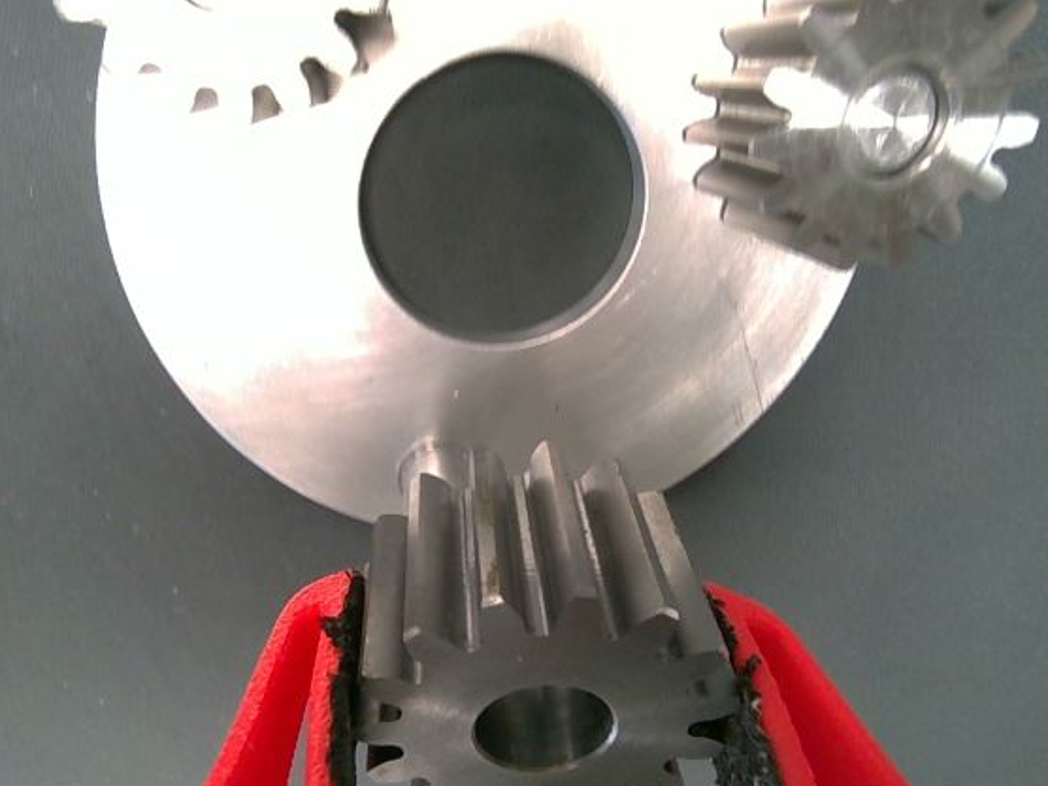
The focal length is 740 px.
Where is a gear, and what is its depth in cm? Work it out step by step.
Location: (543, 655)
Opposite edges: (367, 632), (723, 641)
Size in pixels = √((723 − 367)² + (641 − 632)²) = 356 px
Physical size ≈ 3.7 cm
Distance = focal length × physical size / size in pixels = 740 × 3.7 / 356 = 7.7 cm
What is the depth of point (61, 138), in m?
0.123
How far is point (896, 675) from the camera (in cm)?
19.6
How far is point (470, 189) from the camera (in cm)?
13.0
